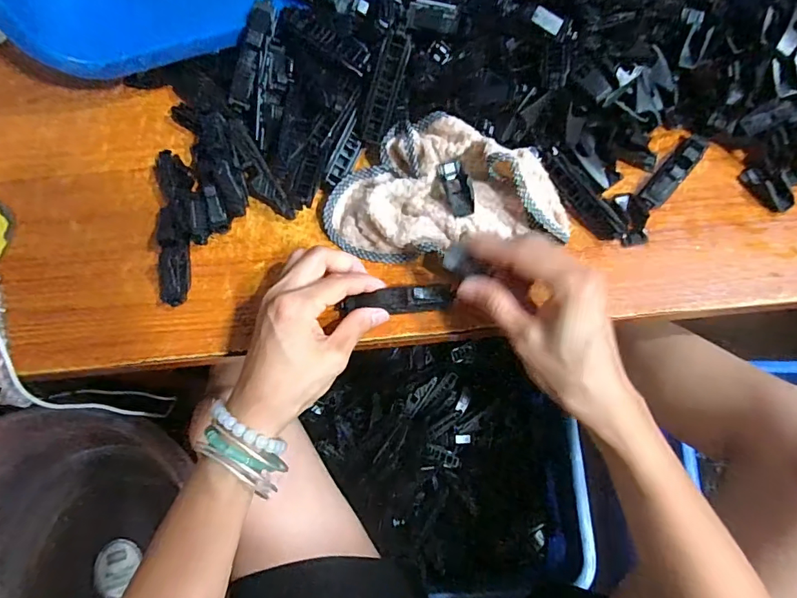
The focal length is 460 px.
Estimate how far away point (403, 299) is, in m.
0.322
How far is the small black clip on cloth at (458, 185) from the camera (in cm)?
33.4
